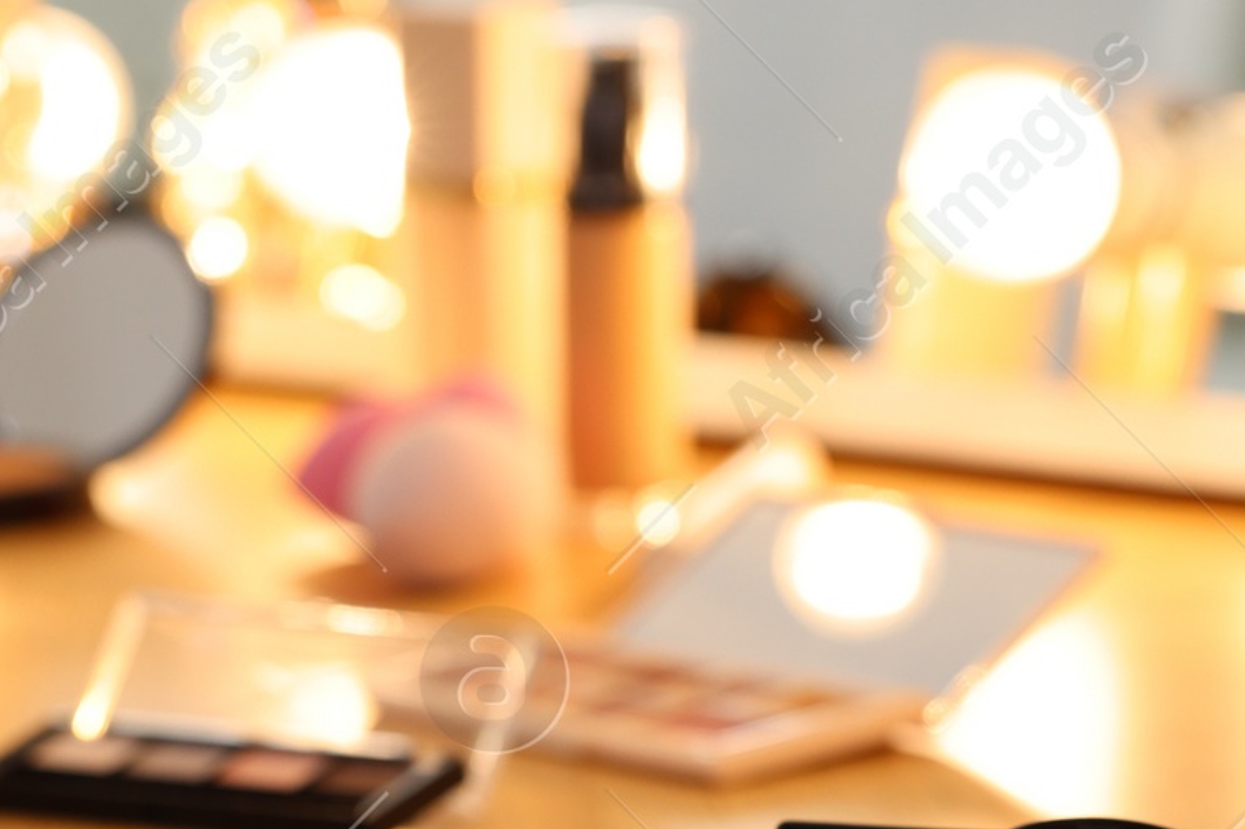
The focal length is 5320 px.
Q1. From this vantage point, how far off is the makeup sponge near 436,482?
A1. around 1.30 m

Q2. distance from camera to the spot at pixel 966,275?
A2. around 1.54 m

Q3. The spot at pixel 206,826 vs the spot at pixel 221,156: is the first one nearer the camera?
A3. yes

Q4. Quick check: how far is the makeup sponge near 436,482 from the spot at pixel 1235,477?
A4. around 0.23 m

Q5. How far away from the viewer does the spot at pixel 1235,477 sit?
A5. around 1.40 m

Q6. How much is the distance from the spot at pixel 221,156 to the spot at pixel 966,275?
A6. around 0.22 m

